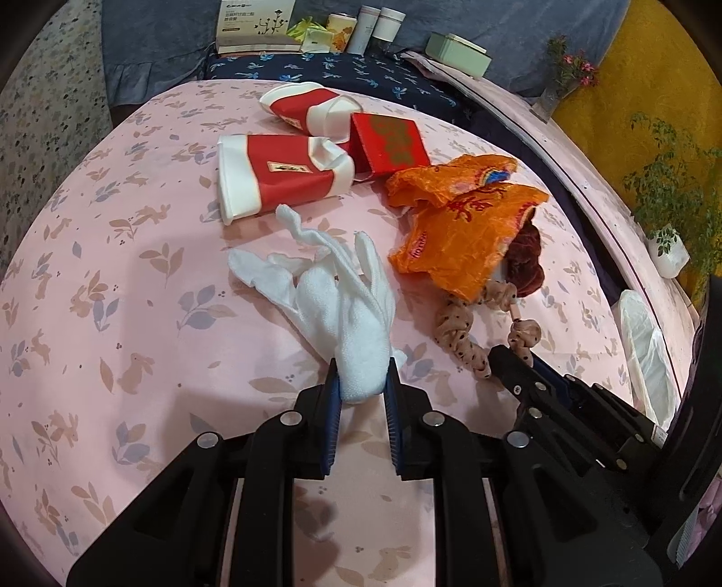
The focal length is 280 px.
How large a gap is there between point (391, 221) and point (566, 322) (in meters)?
0.20

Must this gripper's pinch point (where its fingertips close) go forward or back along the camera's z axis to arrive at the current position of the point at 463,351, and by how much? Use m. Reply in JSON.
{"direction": "forward", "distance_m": 0.031}

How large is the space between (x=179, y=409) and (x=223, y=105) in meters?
0.33

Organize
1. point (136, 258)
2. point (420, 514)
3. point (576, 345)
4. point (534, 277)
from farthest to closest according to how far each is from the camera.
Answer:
point (576, 345) > point (534, 277) > point (136, 258) > point (420, 514)

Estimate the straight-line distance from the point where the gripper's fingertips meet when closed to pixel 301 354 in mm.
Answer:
32

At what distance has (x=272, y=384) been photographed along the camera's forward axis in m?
0.13

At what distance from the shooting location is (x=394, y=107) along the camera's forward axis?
1.121 feet

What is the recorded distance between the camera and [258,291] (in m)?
0.14

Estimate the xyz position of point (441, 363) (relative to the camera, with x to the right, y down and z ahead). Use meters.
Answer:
(0.048, 0.043, 0.160)

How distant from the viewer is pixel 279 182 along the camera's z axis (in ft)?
0.47

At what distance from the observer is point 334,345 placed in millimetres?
116

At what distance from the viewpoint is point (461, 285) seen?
0.14m

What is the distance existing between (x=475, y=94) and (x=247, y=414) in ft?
2.72

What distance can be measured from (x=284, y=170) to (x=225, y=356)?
0.11 metres

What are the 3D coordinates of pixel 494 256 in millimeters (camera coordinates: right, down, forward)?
(68, -19, 131)

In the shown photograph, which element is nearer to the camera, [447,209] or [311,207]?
[447,209]

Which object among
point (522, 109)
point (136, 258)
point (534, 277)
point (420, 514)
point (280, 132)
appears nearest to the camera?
point (420, 514)

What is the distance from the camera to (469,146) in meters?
0.35

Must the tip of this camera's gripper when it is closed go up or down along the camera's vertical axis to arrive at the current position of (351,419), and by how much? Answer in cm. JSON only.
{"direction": "down", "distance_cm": 2.8}

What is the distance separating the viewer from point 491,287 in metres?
0.17

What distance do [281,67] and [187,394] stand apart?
624 millimetres

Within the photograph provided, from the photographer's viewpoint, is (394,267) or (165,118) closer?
(394,267)

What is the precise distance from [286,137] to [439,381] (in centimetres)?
19.6

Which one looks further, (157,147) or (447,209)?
(157,147)

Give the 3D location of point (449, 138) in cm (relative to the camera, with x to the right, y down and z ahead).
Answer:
(12.5, -22.2, 34.0)

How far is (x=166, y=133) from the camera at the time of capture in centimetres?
20.5

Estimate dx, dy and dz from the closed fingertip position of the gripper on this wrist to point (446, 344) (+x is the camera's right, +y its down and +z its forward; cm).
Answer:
(5.3, -0.3, 3.6)
